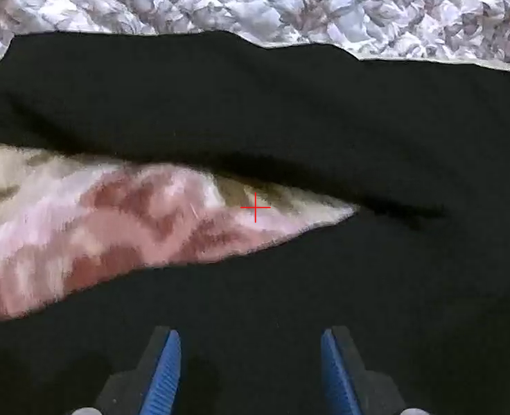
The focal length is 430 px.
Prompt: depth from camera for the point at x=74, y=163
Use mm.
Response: approx. 266 mm

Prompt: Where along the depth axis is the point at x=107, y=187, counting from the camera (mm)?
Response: approx. 250 mm

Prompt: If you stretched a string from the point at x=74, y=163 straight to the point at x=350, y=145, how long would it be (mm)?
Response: approx. 181 mm

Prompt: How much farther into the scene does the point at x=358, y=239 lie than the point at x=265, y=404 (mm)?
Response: approx. 65 mm

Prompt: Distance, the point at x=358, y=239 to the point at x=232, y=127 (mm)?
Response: approx. 100 mm

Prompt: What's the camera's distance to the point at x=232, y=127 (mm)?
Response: approx. 255 mm

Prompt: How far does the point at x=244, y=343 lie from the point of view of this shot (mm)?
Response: approx. 183 mm

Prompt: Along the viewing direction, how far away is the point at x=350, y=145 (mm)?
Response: approx. 263 mm

